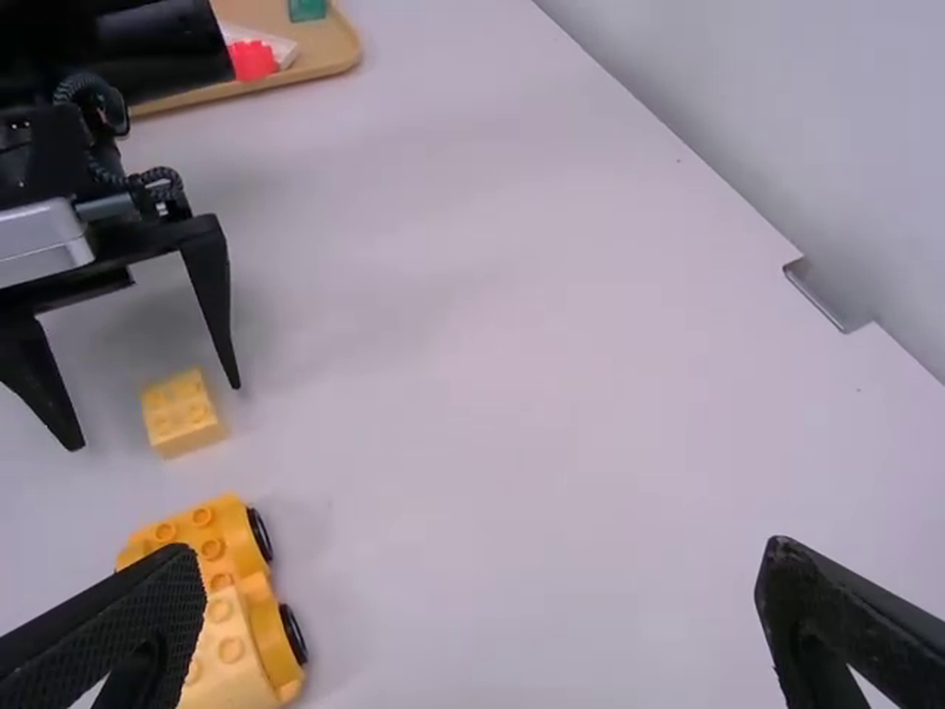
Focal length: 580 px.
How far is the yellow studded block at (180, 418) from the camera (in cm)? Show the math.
Real span: about 3.8 cm
Opposite edges: (165, 381), (193, 449)
Span in the image = sqrt((193 - 165)^2 + (449 - 381)^2) = 74 px
Depth = focal length * real span / span in the image = 580 * 3.8 / 74 = 29.8 cm
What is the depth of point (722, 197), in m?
0.459
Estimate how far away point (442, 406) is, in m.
0.332
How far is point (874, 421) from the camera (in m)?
0.358
